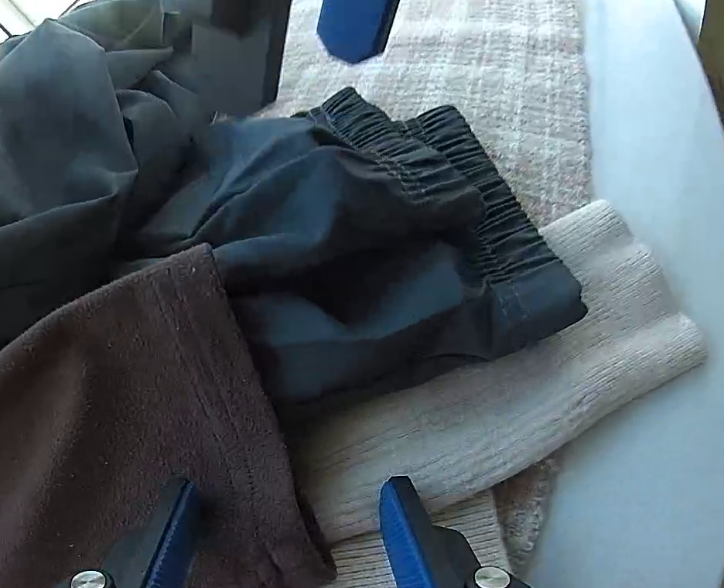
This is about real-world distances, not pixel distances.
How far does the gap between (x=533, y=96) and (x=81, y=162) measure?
0.216m

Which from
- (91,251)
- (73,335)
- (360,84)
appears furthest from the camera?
(360,84)

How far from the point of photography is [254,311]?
13.9cm

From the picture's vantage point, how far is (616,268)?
161 millimetres

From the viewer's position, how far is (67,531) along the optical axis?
10.5cm

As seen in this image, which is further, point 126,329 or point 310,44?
point 310,44

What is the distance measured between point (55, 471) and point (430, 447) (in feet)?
0.372

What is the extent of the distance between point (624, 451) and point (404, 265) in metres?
0.097

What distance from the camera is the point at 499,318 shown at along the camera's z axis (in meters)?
0.142

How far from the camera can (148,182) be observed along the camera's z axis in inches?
6.84

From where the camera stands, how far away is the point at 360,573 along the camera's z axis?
125 mm

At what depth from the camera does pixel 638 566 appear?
117 mm

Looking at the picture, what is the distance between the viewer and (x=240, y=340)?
0.127m

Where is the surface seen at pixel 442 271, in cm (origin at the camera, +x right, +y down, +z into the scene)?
(2.5, -0.7, 14.6)

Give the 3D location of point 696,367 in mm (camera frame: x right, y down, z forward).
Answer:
(125, 21, 142)

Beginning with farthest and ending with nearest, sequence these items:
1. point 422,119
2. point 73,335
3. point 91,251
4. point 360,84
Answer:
point 360,84, point 422,119, point 91,251, point 73,335

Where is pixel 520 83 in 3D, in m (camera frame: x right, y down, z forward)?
(0.088, -0.115, 0.230)

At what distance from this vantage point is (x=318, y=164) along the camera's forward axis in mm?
153

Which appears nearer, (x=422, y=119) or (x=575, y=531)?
(x=575, y=531)

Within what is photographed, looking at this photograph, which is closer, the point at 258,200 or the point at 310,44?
the point at 258,200

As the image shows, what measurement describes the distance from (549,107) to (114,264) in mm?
214

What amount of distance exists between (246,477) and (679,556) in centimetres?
14.4

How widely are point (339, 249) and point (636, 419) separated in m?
0.116
